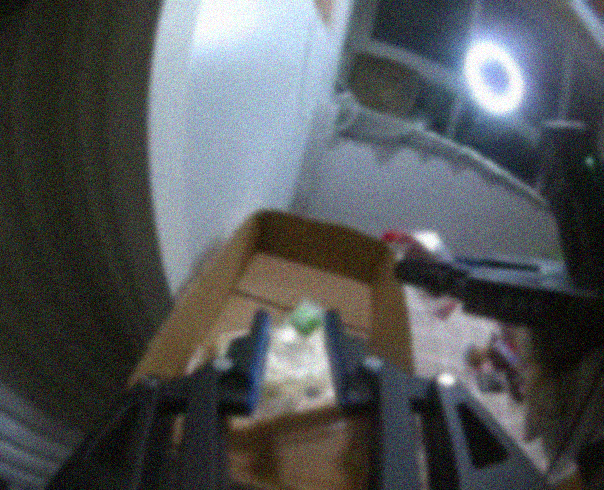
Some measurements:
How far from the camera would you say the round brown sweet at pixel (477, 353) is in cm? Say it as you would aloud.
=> twenty-one centimetres
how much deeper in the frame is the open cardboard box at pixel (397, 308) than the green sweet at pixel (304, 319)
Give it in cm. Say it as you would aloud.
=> nine centimetres
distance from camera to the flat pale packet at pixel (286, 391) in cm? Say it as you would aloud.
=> fourteen centimetres
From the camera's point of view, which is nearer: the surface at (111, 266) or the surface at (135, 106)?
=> the surface at (135, 106)
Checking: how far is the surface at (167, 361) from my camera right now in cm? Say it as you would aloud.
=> thirteen centimetres
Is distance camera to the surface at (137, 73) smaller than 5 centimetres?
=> no
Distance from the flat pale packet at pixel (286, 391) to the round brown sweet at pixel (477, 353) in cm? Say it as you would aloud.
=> twenty-four centimetres
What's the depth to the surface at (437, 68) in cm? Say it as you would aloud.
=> ninety-six centimetres
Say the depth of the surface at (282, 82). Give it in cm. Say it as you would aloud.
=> twenty-nine centimetres
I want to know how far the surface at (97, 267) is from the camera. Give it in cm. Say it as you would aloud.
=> eighteen centimetres
